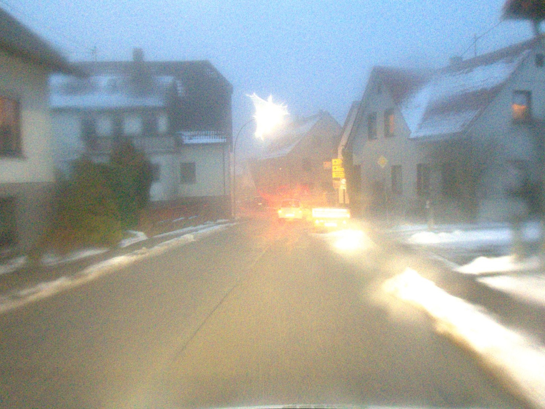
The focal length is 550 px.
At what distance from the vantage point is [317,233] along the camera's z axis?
2468 cm

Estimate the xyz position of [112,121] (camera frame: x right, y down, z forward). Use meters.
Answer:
(-9.94, -4.90, 34.69)

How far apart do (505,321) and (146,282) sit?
6206mm

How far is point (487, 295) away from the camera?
27.4 feet

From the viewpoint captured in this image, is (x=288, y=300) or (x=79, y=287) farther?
(x=79, y=287)

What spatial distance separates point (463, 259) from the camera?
1264 centimetres

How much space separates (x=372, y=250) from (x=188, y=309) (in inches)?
375

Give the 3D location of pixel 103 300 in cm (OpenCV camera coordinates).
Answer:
(-252, 136, 834)

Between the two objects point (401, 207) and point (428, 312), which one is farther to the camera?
point (401, 207)

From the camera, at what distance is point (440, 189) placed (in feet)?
80.6

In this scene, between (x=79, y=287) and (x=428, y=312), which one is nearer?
(x=428, y=312)

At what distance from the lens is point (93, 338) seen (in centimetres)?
620

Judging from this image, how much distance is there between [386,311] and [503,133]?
757 inches

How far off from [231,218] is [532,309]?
94.2ft

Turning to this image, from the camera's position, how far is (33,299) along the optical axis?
8.27 meters

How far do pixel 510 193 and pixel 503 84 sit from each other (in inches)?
181

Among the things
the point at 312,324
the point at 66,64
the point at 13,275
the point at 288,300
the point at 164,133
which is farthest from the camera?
the point at 164,133

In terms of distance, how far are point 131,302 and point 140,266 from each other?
415 cm

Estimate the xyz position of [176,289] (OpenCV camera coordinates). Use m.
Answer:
(-1.62, 1.37, 9.37)

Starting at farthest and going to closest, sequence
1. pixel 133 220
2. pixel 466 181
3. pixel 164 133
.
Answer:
pixel 164 133 > pixel 466 181 > pixel 133 220

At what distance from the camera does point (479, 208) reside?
23.7 meters

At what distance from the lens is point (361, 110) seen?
32.9m

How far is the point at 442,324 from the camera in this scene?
6721mm
